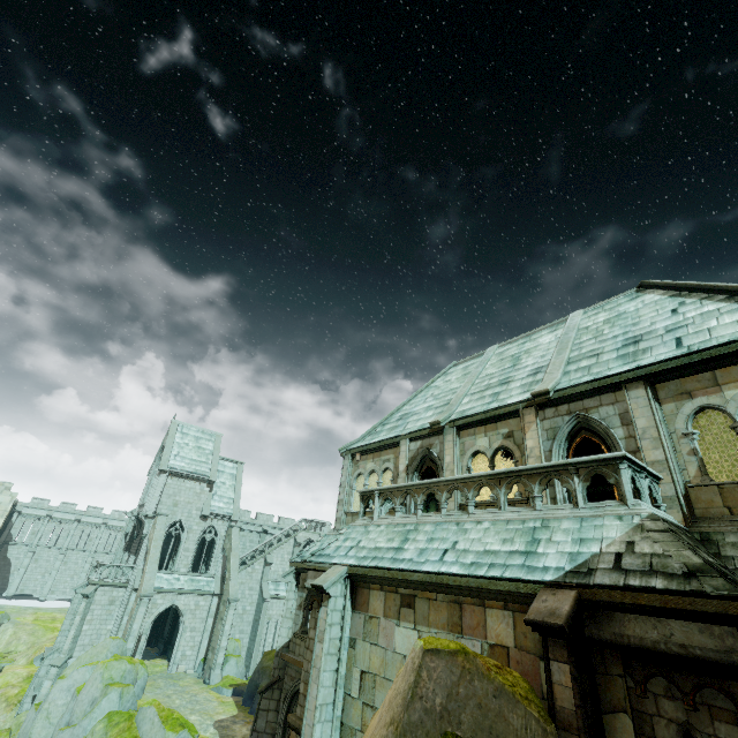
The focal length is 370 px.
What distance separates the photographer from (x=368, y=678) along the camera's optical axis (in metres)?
9.69

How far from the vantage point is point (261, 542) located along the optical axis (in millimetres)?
42250

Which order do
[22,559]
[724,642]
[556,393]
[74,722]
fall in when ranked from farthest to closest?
[22,559] → [74,722] → [556,393] → [724,642]

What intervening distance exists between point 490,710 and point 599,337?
40.7 ft

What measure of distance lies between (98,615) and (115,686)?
11305 mm

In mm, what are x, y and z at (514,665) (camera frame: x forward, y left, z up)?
(7199, -2846, -5793)

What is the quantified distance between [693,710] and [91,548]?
74.7m

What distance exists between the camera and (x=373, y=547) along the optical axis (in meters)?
11.6

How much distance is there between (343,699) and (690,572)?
9.25 metres

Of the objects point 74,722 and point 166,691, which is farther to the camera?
point 166,691

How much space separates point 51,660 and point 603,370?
4342 centimetres

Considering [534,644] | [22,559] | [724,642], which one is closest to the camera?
[724,642]

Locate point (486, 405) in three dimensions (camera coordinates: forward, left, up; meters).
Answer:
(14.27, -4.52, -1.40)

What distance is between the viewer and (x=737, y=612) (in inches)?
200

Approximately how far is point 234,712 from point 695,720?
2907cm

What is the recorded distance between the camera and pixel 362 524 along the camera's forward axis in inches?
520

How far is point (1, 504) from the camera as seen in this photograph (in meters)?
44.2

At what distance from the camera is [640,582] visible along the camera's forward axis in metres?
5.98

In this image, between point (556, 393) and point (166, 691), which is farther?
point (166, 691)

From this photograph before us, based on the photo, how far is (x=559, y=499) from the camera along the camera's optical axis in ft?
35.2

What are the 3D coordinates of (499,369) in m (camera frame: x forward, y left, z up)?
(16.89, -5.99, -0.03)

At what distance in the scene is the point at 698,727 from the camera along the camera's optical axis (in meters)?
5.22

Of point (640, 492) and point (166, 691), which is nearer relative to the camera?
point (640, 492)
